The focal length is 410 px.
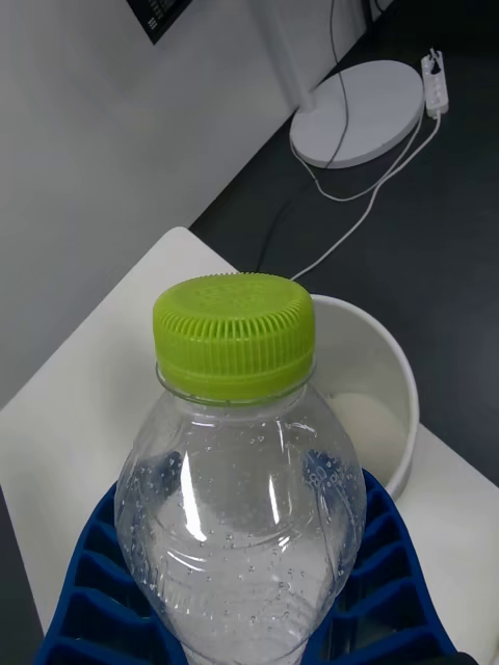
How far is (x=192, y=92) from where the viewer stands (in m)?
1.574

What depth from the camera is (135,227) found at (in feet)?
5.675

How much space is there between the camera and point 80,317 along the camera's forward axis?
179.3 cm

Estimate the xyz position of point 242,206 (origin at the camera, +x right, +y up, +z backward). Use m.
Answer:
(-0.011, 0.586, -1.843)

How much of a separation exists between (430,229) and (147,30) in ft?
3.412

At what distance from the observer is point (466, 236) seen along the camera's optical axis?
51.66 inches

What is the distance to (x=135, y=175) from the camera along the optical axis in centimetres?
160.8

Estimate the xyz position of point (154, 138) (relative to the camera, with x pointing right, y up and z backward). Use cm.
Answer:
(-35.2, 76.7, -157.7)

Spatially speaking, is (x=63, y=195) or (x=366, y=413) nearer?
(x=366, y=413)

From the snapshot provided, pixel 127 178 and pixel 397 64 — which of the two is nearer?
pixel 127 178

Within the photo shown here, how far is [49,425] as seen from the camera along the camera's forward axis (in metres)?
0.771

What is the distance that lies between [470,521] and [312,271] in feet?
3.866

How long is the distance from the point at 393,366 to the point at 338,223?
1332 millimetres

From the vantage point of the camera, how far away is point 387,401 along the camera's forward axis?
49.1 centimetres

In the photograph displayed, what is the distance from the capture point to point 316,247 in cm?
156.3

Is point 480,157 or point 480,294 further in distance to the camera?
point 480,157

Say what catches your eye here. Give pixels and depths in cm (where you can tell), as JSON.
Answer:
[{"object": "white tabletop", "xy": [93, 375], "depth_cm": 77.5}, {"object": "lime-green cap", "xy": [234, 334]}, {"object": "plastic bottle", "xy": [242, 520]}]

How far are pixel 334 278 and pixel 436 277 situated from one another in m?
0.336
